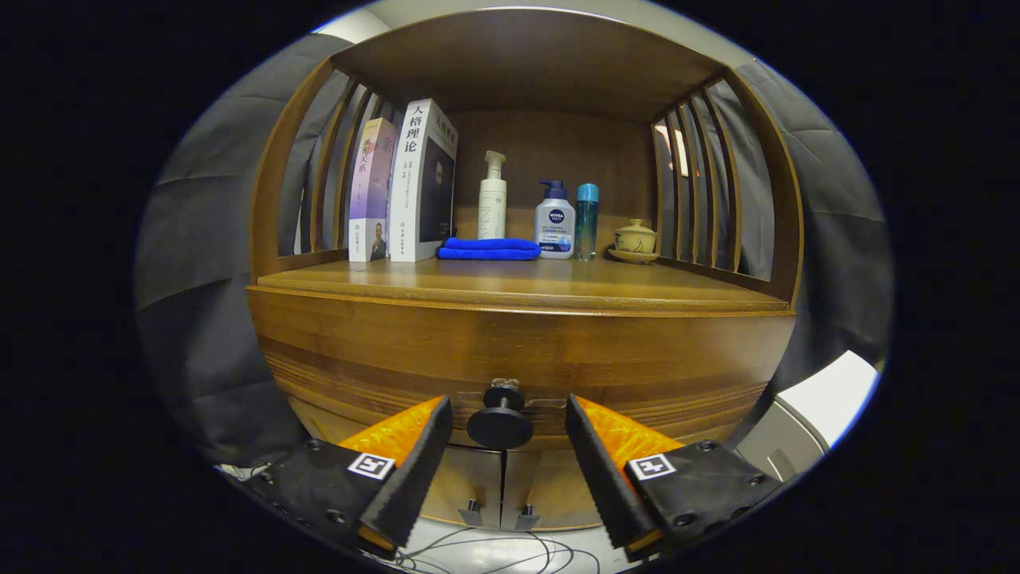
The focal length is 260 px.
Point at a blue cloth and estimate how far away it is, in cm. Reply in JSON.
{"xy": [488, 249], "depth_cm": 34.0}
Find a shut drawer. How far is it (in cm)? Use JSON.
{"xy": [519, 355], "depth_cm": 16.0}
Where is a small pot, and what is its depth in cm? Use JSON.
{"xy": [635, 237], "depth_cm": 38.4}
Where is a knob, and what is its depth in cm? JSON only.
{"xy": [500, 427], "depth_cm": 11.9}
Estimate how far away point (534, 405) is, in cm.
16.6
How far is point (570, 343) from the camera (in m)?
0.16
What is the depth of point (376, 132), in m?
0.24
